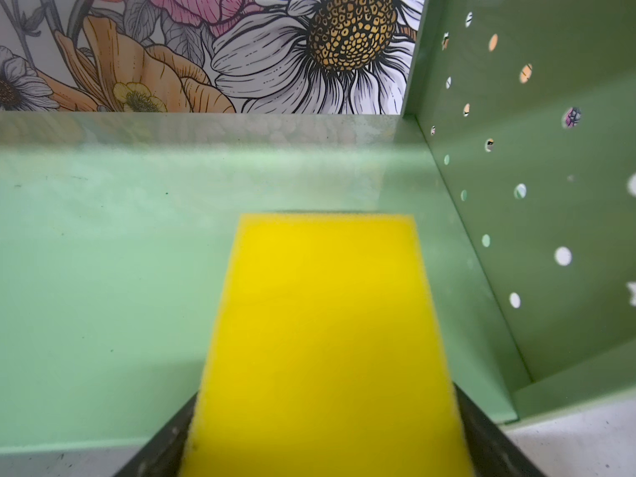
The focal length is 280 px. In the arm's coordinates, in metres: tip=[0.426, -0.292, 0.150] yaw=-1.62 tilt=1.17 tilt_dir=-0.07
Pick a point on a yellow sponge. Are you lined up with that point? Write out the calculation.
Yellow sponge: at (320, 323)
Spot straight below the gripper: (327, 402)
Gap right in the picture ≈ -0.003 m
Gap up in the picture ≈ 0.014 m
Picture right, in the arm's axes = (cos(yaw), sin(yaw)) = (cos(-1.62), sin(-1.62)) = (-0.049, -0.999)
Picture up, in the arm's axes = (-sin(yaw), cos(yaw)) = (0.999, -0.049)
Move = gap right × picture right + gap up × picture up = -0.003 × (-0.049, -0.999) + 0.014 × (0.999, -0.049) = (0.014, 0.002) m
Goal = tip + move = (0.426, -0.292) + (0.014, 0.002) = (0.440, -0.290) m
Length of the move = √(0.014² + 0.002²) = 0.014 m
Lined up (within 0.02 m)? 0.014 < 0.02, so yes
